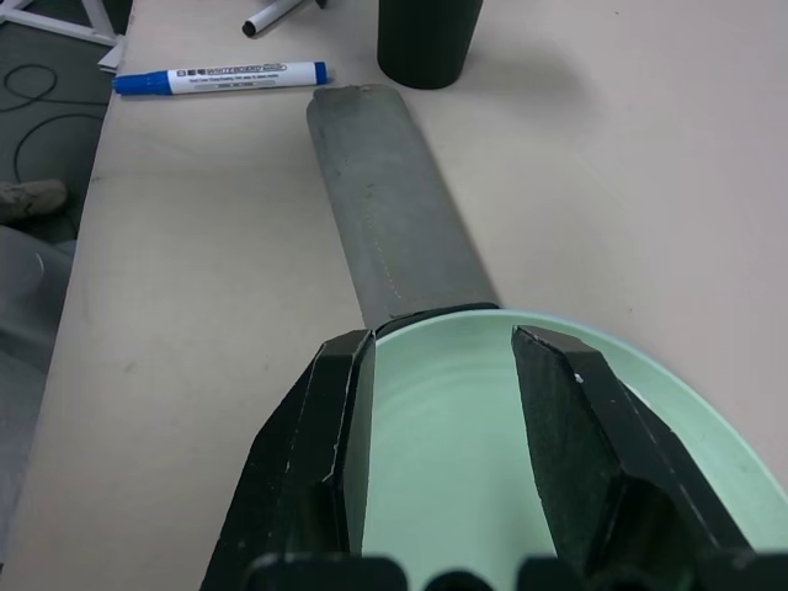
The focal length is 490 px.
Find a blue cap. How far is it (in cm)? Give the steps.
Pixel: (143, 84)
Edge pixels: (112, 82), (168, 82)
Span in the image = 168 - 112 = 56 px
Actual span ~ 2.9 cm
Depth = focal length * actual span / span in the image = 490 * 2.9 / 56 = 25.4 cm
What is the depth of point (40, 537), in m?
0.148
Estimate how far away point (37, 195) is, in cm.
94.2
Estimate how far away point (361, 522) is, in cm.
7.6
